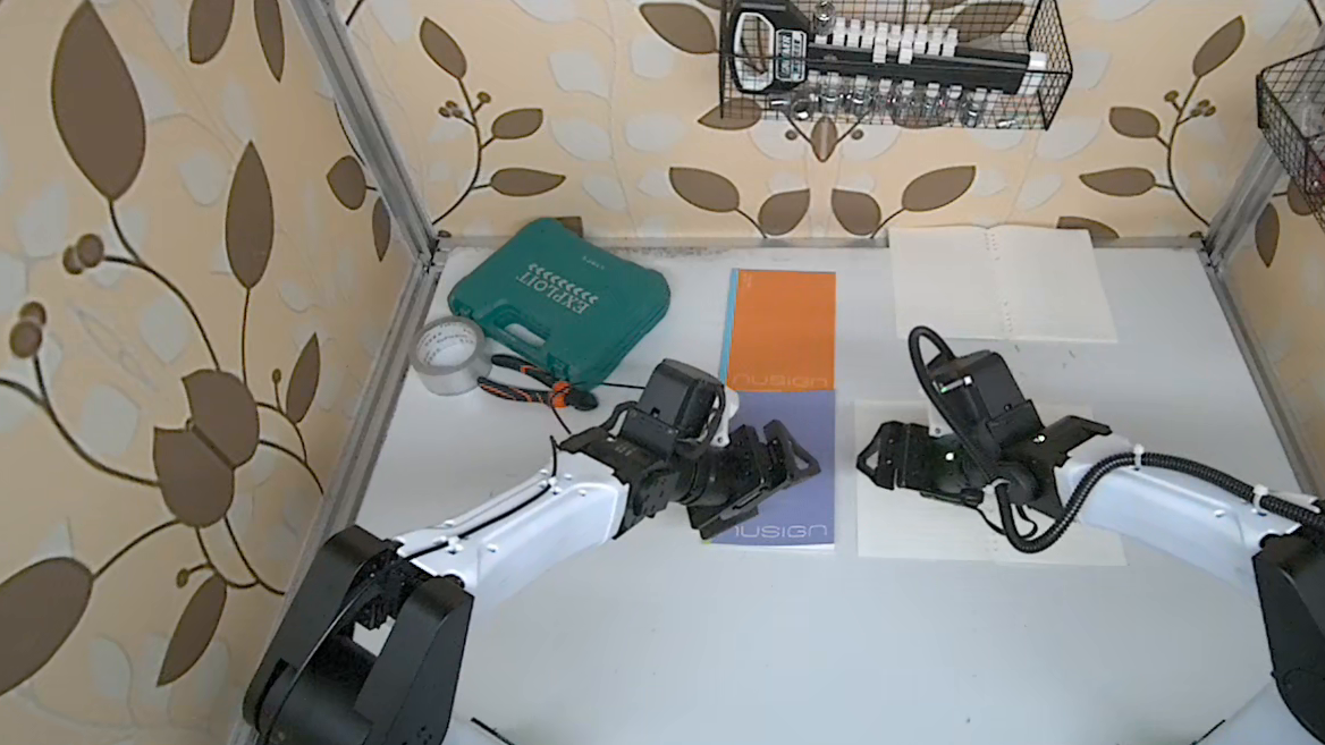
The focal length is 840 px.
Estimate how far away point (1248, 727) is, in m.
0.572
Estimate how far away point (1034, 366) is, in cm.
109.4
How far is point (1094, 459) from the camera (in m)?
0.627
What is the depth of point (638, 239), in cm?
127.4
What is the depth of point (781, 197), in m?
1.209
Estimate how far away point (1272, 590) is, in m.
0.467
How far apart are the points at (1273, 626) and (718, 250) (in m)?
0.882
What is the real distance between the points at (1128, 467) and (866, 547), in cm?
38.6
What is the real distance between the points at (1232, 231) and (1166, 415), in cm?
35.3
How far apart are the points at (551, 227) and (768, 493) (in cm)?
60.3
